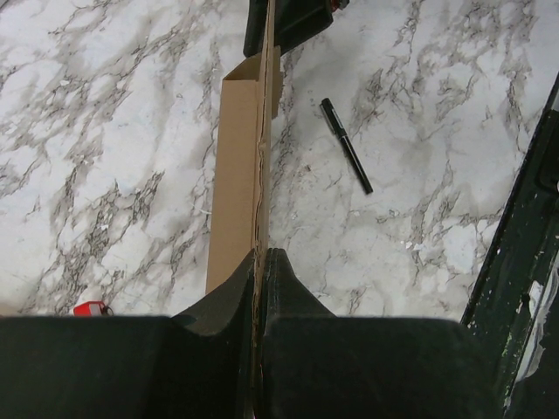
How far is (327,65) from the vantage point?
44.6 centimetres

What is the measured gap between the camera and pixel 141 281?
0.375 meters

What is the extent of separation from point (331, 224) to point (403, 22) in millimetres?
306

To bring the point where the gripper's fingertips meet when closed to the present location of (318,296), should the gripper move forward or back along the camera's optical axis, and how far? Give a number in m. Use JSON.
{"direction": "forward", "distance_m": 0.223}

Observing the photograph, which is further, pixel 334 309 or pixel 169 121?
pixel 169 121

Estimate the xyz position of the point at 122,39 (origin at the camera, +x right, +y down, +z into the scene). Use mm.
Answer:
(-214, -234, 454)

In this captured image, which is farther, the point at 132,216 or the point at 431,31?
the point at 431,31

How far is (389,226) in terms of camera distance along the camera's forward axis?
393 millimetres

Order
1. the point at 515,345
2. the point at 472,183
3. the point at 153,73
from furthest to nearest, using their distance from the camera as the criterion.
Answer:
the point at 153,73, the point at 472,183, the point at 515,345

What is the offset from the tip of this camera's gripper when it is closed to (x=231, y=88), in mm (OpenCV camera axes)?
(-36, -124, 138)

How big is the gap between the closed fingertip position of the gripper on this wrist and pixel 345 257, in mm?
249

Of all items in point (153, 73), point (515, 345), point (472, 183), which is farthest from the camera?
point (153, 73)

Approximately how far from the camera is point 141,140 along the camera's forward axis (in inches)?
16.42

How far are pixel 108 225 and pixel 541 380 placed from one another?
0.494 m

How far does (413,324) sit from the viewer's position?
0.033 meters

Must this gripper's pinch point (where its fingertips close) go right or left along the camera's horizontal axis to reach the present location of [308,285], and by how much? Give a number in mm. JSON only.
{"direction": "right", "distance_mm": 36}

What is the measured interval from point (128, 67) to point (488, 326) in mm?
532

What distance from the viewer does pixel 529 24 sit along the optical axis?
1.532ft

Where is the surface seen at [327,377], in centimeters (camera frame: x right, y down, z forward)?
(0.4, 1.4, 3.0)

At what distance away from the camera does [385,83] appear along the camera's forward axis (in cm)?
44.0

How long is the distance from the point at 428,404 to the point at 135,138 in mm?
448

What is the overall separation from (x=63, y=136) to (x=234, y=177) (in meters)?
0.282

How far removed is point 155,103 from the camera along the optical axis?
0.430 meters

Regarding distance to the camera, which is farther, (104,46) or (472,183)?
(104,46)

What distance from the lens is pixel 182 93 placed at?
0.434m

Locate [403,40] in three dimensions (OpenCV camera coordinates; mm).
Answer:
(163, -234, 458)

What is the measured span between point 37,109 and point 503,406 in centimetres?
63.1
